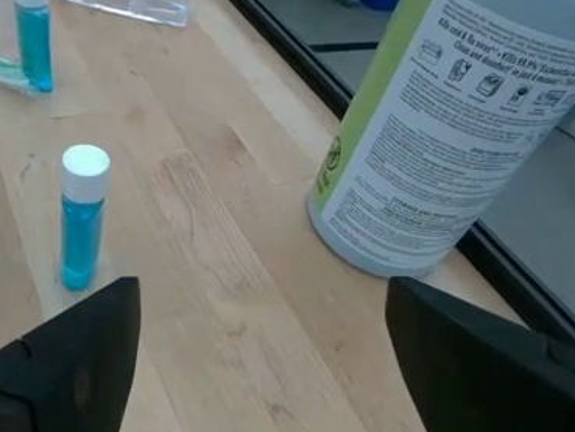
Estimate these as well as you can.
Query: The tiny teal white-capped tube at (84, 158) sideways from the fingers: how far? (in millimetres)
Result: 73 millimetres left to line up with the tiny teal white-capped tube at (84, 158).
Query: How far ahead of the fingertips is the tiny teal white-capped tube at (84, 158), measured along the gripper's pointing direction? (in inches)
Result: 5.3 inches along the approach axis.
